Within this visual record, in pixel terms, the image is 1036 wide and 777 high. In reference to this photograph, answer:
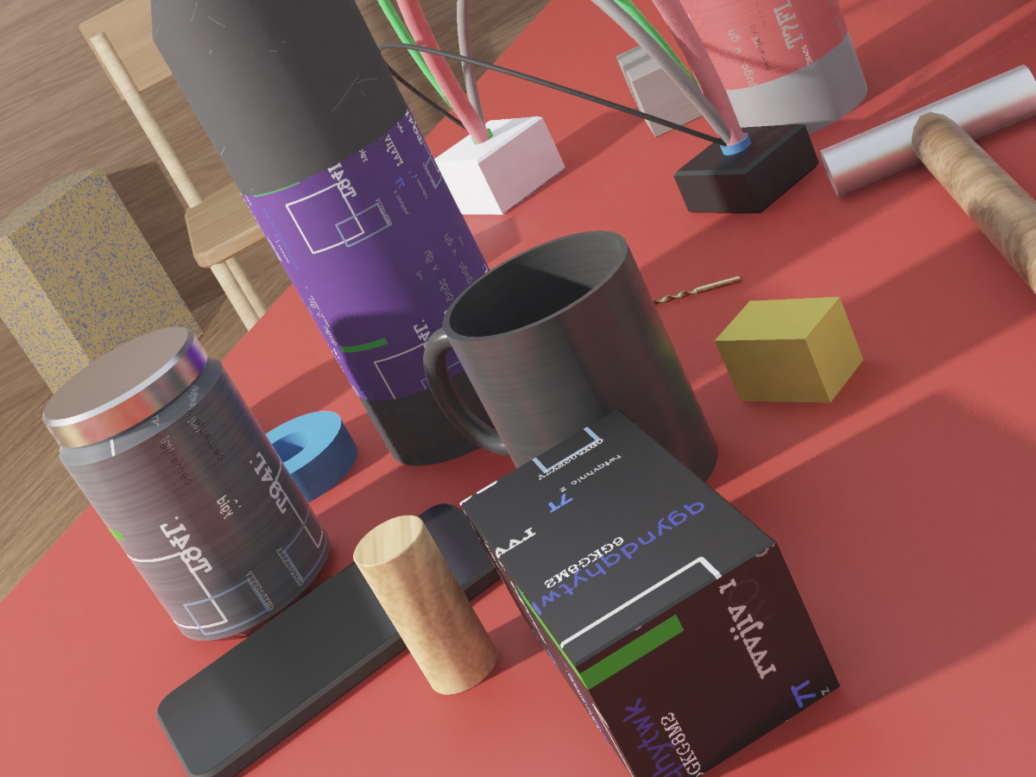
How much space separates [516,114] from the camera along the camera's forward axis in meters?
1.158

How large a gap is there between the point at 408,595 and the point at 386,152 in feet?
0.721

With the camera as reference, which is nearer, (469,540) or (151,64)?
(469,540)

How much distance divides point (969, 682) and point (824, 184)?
0.405 meters

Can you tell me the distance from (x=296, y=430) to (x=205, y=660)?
161mm

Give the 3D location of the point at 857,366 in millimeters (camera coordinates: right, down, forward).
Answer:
(143, -9, 571)

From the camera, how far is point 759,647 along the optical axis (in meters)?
0.402

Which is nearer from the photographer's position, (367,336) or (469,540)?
(469,540)

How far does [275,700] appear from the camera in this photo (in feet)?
1.748

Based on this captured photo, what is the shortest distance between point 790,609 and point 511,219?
564 mm

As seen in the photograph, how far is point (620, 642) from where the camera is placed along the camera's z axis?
386 mm

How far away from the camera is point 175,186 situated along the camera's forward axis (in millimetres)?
3637

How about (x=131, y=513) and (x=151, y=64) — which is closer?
(x=131, y=513)

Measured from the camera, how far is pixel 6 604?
748 mm

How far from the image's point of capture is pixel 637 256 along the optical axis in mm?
776

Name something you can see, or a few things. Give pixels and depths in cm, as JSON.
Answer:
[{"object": "phone", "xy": [302, 660], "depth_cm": 54.9}, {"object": "cylinder", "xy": [426, 604], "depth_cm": 48.2}]

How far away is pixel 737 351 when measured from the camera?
57.2 cm

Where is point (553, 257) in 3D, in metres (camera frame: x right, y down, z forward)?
(0.015, -0.055, 0.568)
